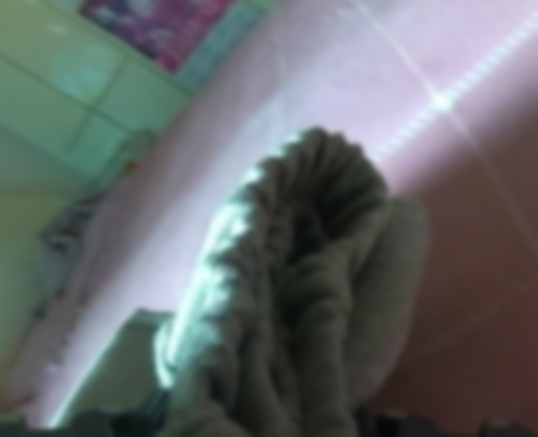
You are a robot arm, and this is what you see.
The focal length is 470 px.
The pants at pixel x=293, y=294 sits 0.119 meters from the camera.
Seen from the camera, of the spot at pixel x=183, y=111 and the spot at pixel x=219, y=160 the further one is the spot at pixel x=183, y=111.
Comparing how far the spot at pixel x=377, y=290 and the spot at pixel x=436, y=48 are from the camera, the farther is the spot at pixel x=436, y=48.
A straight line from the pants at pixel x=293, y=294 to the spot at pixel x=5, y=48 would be 1.906 meters long.
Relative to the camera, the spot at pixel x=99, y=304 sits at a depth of 0.790 meters.
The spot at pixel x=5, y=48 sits 1.560 meters from the camera.
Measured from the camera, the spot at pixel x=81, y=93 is 1.716 meters away.
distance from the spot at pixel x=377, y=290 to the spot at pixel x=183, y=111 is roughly 1.140 meters
